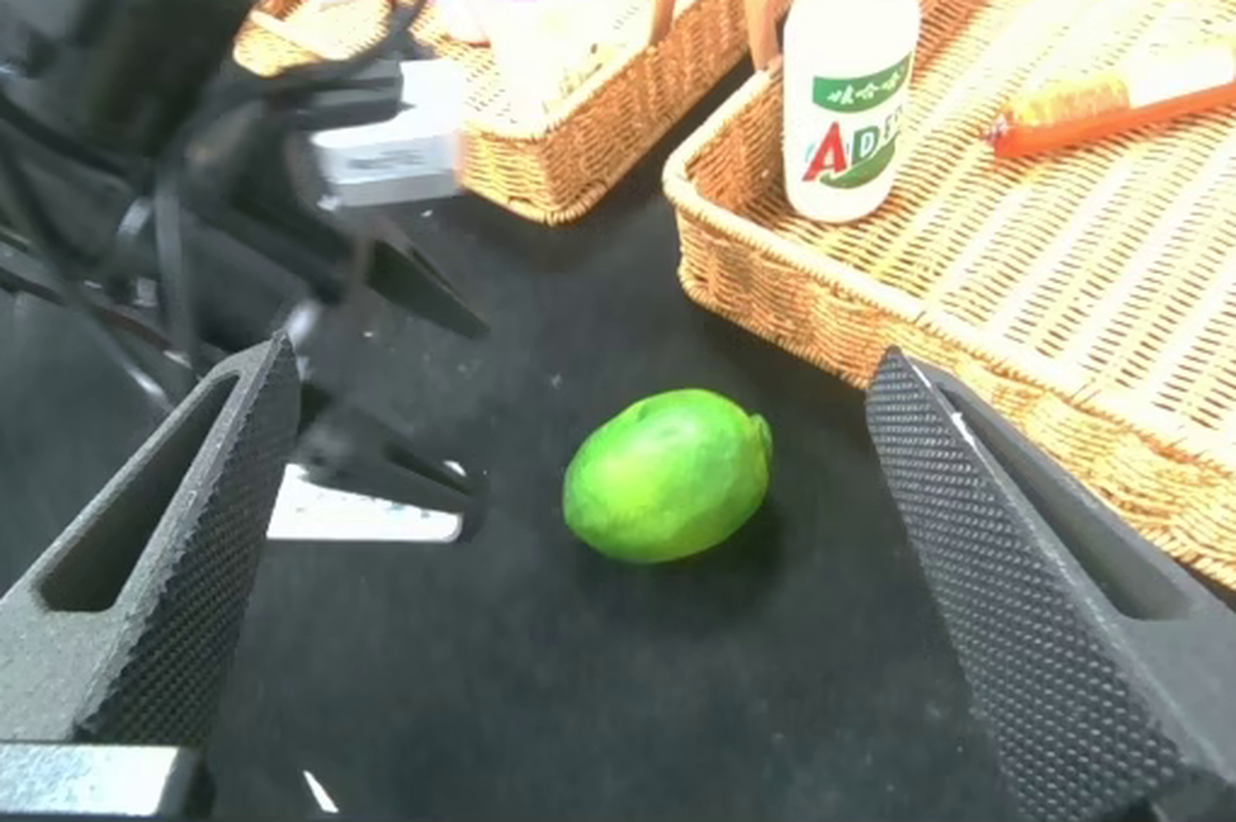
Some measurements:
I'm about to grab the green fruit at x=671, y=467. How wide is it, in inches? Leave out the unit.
3.0
